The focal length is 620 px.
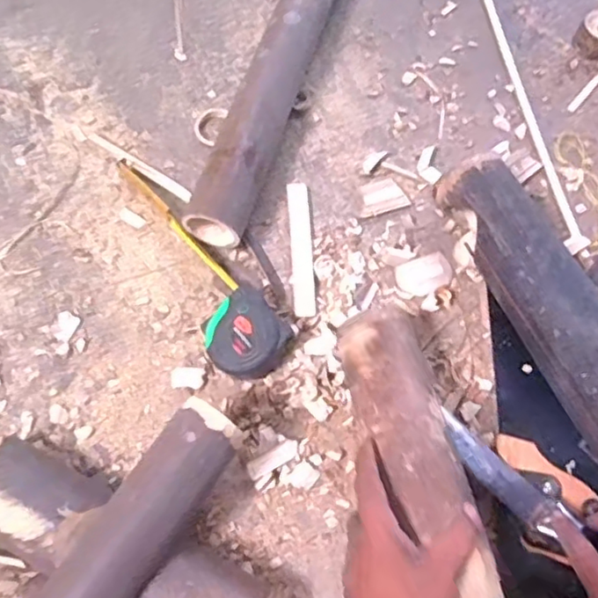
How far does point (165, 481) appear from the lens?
490mm

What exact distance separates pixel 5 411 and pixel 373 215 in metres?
0.44

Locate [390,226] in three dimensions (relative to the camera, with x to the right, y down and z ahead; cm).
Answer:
(10.4, -8.3, 71.2)

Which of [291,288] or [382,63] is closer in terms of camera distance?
[291,288]

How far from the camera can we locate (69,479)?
541 millimetres

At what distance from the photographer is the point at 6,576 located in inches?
21.28

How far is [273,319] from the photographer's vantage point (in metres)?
0.61

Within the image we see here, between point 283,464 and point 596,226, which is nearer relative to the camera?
point 283,464

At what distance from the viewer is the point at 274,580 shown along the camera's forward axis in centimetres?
56.5

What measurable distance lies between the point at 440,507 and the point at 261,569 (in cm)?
19.6

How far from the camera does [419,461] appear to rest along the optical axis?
1.615 feet

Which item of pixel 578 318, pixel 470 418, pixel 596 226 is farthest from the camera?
pixel 596 226

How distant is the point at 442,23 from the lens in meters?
0.84

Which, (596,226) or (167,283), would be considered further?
(596,226)

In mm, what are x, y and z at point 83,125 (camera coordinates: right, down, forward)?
(-254, -205, 734)

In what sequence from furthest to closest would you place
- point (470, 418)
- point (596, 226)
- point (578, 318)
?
point (596, 226)
point (470, 418)
point (578, 318)

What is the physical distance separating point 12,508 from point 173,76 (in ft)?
1.71

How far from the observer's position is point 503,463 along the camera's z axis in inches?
23.36

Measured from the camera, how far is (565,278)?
59.2 centimetres

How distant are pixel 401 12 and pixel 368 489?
2.152 feet

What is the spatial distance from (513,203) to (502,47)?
31.9cm

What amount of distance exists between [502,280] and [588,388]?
0.422 ft

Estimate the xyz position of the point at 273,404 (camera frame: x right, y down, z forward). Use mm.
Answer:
(-26, 106, 621)
